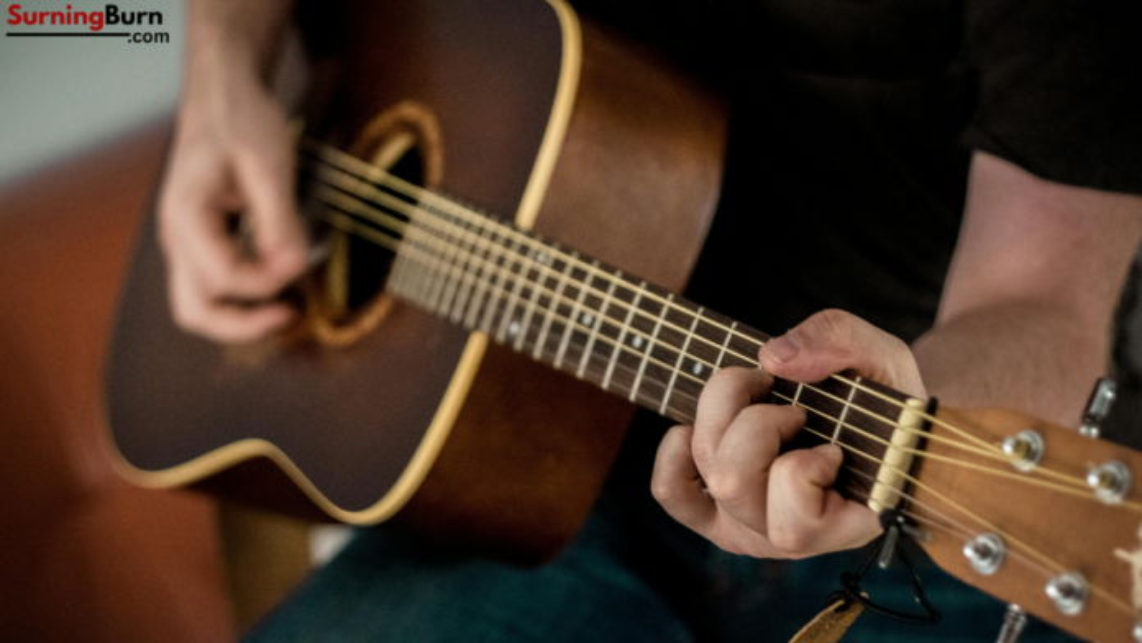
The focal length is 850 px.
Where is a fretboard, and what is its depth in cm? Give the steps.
Pixel: (599, 322)
Endpoints: (319, 199), (885, 440)
Apparent size = √((885 − 319)² + (440 − 199)²) = 615 px
Real size ≈ 39.0 cm
Distance = focal length × real size / apparent size = 850 × 39.0 / 615 = 53.9 cm
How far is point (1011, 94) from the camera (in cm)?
47.7
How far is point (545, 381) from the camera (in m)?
0.663
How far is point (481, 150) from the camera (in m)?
0.686
